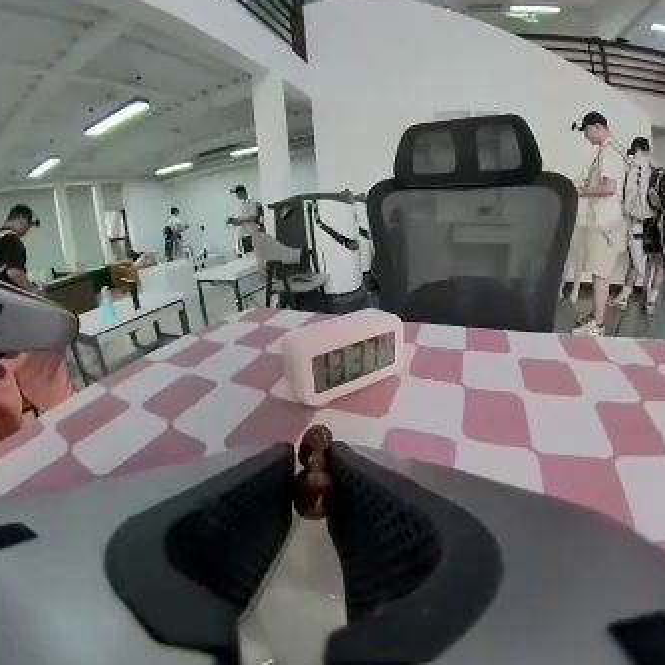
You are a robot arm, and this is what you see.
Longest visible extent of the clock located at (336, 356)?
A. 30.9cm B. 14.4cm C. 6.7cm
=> B.
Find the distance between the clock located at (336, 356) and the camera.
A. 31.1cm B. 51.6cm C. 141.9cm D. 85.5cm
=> A.
